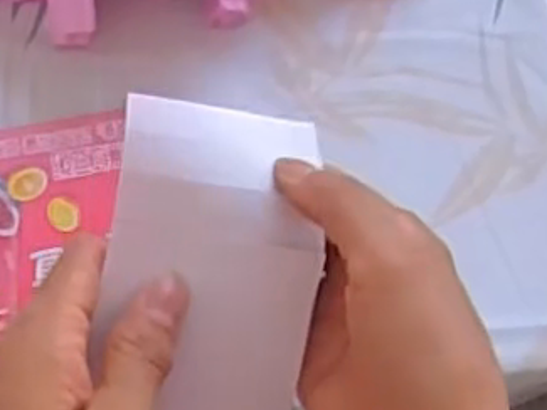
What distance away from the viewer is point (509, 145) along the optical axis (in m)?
0.676

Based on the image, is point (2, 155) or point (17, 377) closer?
point (17, 377)

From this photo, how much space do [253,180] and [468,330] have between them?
91mm

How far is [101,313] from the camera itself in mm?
378

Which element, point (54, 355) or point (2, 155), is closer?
point (54, 355)

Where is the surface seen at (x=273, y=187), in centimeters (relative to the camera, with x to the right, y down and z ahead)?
(0.0, -0.7, 39.5)

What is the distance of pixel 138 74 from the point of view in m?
0.662

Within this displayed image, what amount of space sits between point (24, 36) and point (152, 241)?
32.8 centimetres

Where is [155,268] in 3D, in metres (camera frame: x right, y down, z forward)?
(-0.042, 0.022, 0.385)

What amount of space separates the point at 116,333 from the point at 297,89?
336mm

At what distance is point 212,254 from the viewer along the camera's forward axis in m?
0.391

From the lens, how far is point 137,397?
356mm

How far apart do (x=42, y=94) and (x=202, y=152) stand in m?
0.294

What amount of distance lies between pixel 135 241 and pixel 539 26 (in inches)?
16.12

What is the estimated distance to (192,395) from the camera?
15.88 inches

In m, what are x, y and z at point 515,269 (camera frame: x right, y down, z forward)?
(0.142, 0.037, 0.659)

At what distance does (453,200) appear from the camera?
0.664 metres

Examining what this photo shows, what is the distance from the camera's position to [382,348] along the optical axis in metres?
0.357

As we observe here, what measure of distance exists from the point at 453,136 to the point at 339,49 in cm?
9.0

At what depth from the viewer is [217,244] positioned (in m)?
0.391
